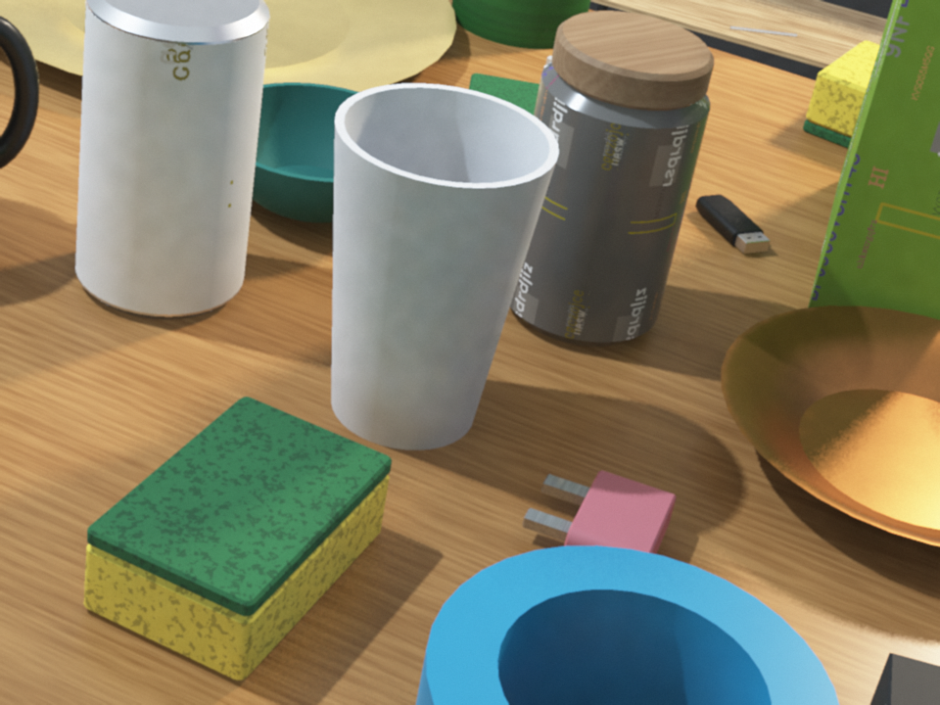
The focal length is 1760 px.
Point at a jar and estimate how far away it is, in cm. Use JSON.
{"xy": [613, 174], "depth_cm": 66.5}
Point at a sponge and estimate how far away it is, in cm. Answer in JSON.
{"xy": [236, 536], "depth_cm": 53.1}
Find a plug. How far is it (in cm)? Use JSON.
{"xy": [732, 223], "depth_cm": 80.5}
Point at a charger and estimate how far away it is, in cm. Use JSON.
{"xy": [606, 513], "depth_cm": 59.6}
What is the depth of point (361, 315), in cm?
60.7
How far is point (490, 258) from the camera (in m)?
0.589
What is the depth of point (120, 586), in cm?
52.7
